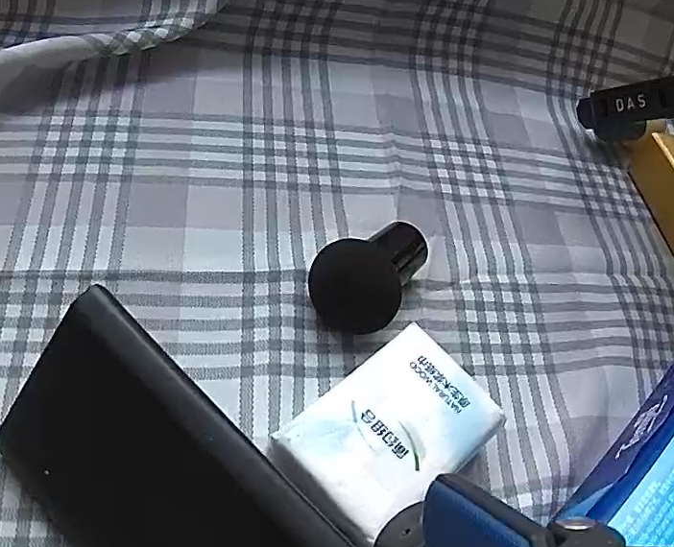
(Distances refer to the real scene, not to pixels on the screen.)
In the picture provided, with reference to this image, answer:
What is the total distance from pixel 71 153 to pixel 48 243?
5.3 cm

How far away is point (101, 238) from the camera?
291 mm

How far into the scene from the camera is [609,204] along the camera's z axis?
0.41 metres

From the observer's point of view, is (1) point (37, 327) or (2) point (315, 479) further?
(1) point (37, 327)

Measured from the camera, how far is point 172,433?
0.626ft

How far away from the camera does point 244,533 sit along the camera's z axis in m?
0.18

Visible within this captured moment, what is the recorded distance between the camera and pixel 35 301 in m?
0.27

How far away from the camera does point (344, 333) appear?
29.9cm

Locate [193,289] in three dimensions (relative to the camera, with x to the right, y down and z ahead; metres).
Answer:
(-0.058, 0.006, 0.289)

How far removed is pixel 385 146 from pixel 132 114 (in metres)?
0.13

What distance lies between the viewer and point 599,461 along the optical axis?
29.6cm

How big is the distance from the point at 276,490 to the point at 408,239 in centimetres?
15.0

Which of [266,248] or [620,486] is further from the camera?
[266,248]

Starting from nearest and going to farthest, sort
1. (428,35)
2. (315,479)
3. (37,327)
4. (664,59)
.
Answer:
1. (315,479)
2. (37,327)
3. (428,35)
4. (664,59)

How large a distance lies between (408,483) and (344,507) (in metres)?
0.02

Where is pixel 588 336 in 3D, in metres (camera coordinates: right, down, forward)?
(0.124, 0.029, 0.338)

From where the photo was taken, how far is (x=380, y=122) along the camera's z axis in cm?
38.3

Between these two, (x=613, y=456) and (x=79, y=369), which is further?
(x=613, y=456)

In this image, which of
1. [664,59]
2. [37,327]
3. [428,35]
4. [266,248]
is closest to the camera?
[37,327]

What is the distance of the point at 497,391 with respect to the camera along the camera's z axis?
0.30 m

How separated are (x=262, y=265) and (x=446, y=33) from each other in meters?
0.21

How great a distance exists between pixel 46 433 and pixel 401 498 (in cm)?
11.8

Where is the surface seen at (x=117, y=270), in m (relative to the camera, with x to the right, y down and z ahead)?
(-0.089, -0.002, 0.284)
